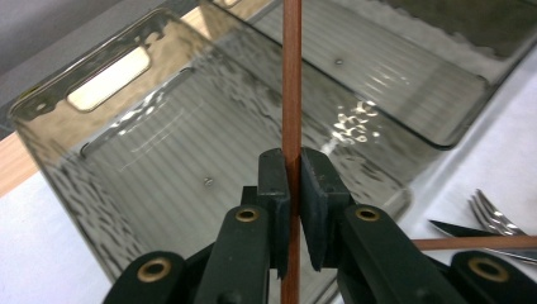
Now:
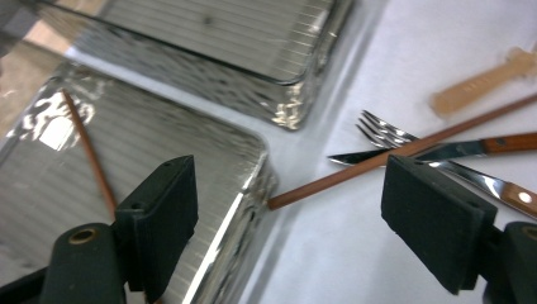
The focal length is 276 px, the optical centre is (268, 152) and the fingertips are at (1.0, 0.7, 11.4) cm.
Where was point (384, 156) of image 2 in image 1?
[490, 241]
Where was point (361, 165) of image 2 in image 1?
[465, 240]
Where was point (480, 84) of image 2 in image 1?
out of view
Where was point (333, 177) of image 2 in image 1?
[435, 242]
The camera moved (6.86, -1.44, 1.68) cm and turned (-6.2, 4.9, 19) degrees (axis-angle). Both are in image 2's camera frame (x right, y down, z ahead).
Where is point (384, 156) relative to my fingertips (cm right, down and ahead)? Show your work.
Match in image 1: (490, 241)
Lens distortion: small
With the camera's turn undone = (490, 241) rotated by (6.2, -4.9, -19) degrees = (462, 138)
Disparity in x = 462 - 384 = 78 px
Pixels from centre = 462 - 268 = 194 px
Depth = (focal length · move right - pixels from centre · move ahead) / disparity = (276 · 6.86 - 194 · 1.68) / 78 = (1893.36 - 325.92) / 78 = 1567.44 / 78 = 20.1 cm
Right of the camera = (x - centre x) · depth / focal length = (384 - 268) · 20.1 / 276 = 8.4 cm
Down from the camera = (y - centre y) · depth / focal length = (156 - 152) · 20.1 / 276 = 0.3 cm
From the fingertips = (right, down, depth) - fingertips = (8.4, 0.3, 20.1) - (1.0, 0.7, 11.4) = (7.4, -0.4, 8.7) cm
Would closing now pinch that exact spot? no
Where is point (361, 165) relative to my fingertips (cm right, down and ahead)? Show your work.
Match in image 1: (465, 240)
Lens distortion: small
With the camera's turn undone = (465, 240) rotated by (6.2, -4.9, -19) degrees = (441, 145)
Disparity in x = 441 - 361 = 80 px
Pixels from centre = 441 - 268 = 173 px
Depth = (focal length · move right - pixels from centre · move ahead) / disparity = (276 · 6.86 - 173 · 1.68) / 80 = (1893.36 - 290.64) / 80 = 1602.72 / 80 = 20.0 cm
Right of the camera = (x - centre x) · depth / focal length = (361 - 268) · 20.0 / 276 = 6.7 cm
Down from the camera = (y - centre y) · depth / focal length = (165 - 152) · 20.0 / 276 = 0.9 cm
From the fingertips = (right, down, depth) - fingertips = (6.7, 0.9, 20.0) - (1.0, 0.7, 11.4) = (5.7, 0.2, 8.6) cm
Would closing now pinch that exact spot? no
